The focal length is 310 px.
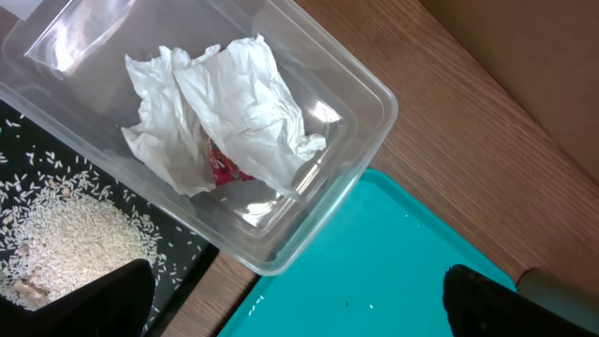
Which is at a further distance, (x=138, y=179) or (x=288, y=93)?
(x=288, y=93)

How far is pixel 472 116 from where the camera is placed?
388mm

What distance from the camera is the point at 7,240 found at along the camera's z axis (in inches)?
11.44

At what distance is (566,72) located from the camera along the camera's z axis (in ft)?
1.045

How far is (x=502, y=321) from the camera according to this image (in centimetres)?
7.0

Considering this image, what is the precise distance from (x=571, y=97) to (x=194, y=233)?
44.5cm

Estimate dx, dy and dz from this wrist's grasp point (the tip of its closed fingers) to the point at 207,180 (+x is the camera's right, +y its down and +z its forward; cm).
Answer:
(-8.7, -2.4, 18.9)

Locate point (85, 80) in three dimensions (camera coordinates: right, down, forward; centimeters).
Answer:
(-21.6, -8.9, 30.1)

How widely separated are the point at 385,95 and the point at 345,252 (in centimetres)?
19.2

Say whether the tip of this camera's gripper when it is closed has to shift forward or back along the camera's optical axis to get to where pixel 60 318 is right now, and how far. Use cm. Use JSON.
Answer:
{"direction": "back", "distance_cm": 3.6}

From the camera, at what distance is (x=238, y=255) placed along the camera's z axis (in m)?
0.244

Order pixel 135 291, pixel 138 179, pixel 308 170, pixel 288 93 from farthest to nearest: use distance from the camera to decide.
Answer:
1. pixel 308 170
2. pixel 288 93
3. pixel 138 179
4. pixel 135 291

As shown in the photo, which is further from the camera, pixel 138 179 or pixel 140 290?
pixel 138 179

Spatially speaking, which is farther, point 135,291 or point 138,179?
point 138,179

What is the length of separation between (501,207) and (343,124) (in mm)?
245

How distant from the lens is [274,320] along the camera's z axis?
34.4 centimetres

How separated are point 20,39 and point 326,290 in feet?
1.301

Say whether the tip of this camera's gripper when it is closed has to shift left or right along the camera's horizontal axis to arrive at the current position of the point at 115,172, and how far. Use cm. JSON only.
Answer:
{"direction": "left", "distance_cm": 14.6}

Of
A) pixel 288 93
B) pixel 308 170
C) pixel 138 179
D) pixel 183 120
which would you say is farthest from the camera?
pixel 308 170

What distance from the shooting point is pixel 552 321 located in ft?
0.199

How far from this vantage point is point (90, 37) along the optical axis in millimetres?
298

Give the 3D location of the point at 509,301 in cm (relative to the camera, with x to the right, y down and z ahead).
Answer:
(4.8, 3.0, 6.9)

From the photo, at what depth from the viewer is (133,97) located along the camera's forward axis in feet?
1.016

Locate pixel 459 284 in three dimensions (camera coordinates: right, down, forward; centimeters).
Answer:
(4.6, 3.3, 8.8)

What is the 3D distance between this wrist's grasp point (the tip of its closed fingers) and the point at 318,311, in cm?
29.1

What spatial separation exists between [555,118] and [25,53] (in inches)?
23.19

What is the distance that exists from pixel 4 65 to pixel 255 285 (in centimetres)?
32.0
